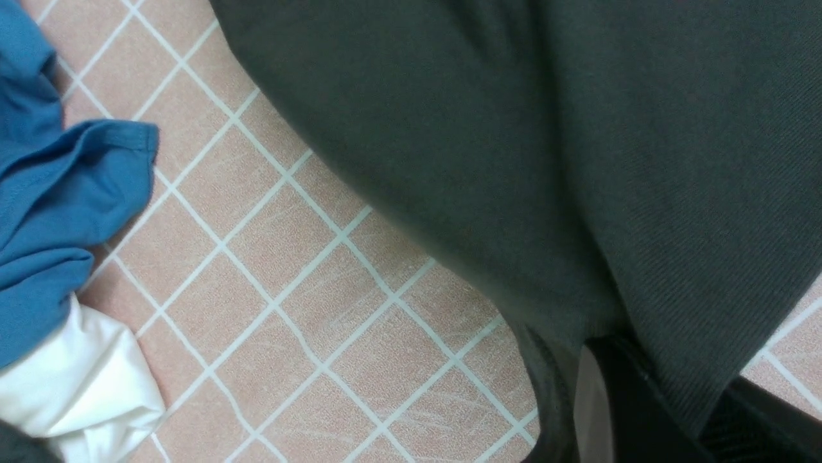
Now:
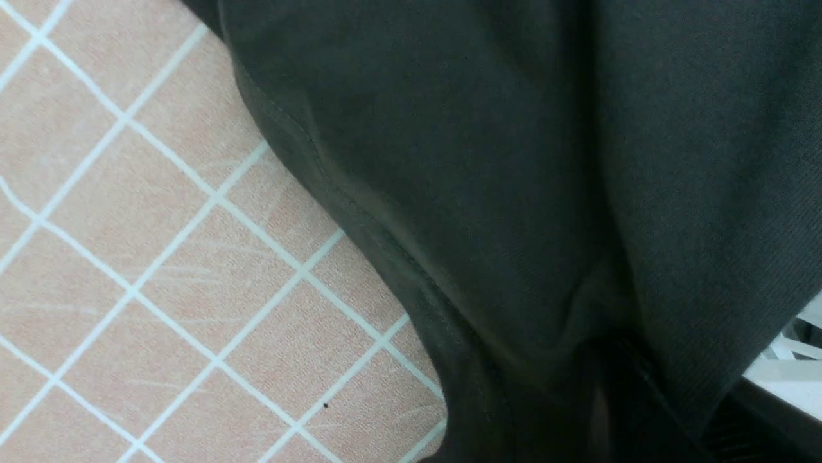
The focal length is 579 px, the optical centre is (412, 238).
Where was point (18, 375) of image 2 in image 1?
out of view
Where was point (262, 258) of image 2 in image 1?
[486, 411]
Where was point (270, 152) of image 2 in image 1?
[499, 328]
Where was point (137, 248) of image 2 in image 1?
[390, 394]
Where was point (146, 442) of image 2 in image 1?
out of view
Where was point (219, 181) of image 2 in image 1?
[457, 347]
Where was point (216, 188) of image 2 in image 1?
[454, 352]
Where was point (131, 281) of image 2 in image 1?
[382, 419]
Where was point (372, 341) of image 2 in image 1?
out of view
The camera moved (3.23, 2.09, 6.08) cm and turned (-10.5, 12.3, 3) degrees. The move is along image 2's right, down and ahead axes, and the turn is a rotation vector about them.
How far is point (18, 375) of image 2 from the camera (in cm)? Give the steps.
Same point in image 1: out of view, so can't triangulate
Depth by eye ≈ 22.0 cm
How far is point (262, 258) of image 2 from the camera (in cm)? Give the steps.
Same point in image 1: (486, 411)
Lens distortion: small
Corrected for the turn = (486, 411) rotated by (10.5, -12.3, -3) degrees = (366, 299)
Shift in x = 366 - 262 = 104 px
Pixels from centre = 366 - 412 = -46 px
Depth = (focal length × move right - pixels from centre × move ahead) / shift = (579 × 3.23 - (-46) × 6.08) / 104 = (1870.17 - (-279.68)) / 104 = 2149.85 / 104 = 20.7 cm
